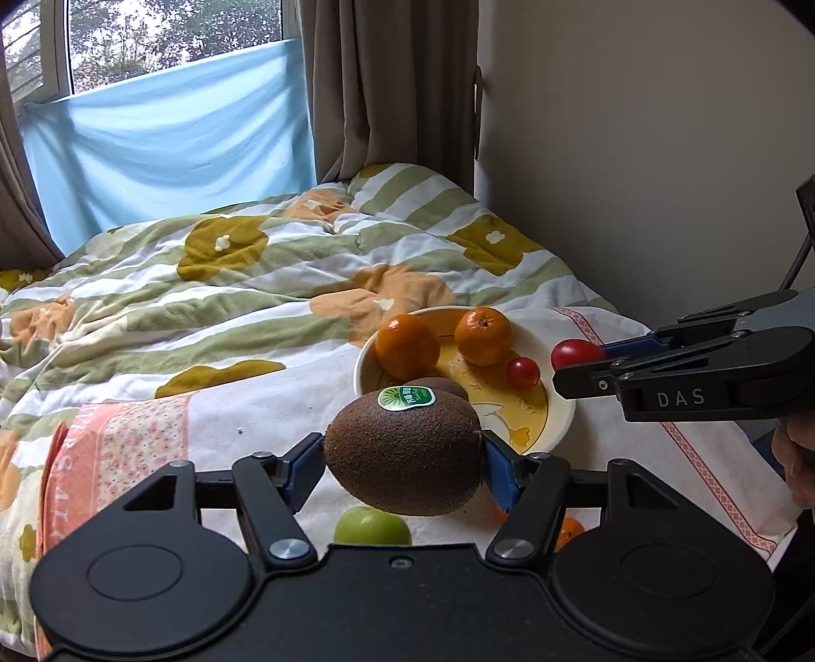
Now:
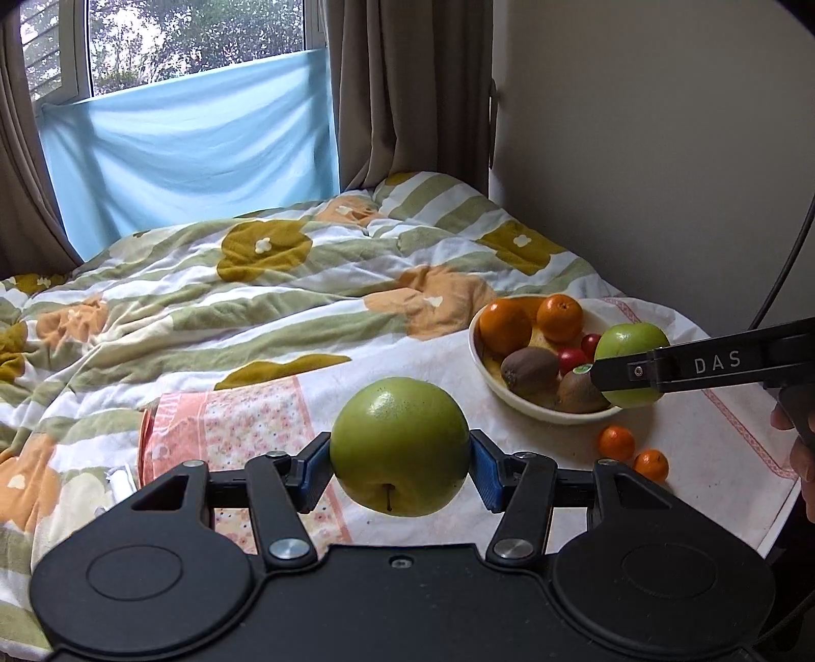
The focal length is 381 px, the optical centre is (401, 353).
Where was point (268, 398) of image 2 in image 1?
[157, 417]
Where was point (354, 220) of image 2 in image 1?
[321, 215]
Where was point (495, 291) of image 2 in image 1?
[454, 293]
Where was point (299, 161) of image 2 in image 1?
[276, 152]
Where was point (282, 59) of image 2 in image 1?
[259, 50]
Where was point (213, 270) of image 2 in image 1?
[173, 269]
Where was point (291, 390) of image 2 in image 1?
[179, 409]
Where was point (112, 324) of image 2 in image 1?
[77, 323]
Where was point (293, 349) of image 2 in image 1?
[233, 354]
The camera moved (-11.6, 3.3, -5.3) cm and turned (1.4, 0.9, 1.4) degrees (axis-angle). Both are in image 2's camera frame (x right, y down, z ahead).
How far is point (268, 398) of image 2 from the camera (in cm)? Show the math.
Match in image 1: (157, 417)
Lens distortion: too large to triangulate
Depth by eye ≈ 37.9 cm
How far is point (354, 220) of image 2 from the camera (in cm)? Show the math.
Match in image 1: (321, 215)
Lens distortion: too large to triangulate
Depth by eye ≈ 109.9 cm
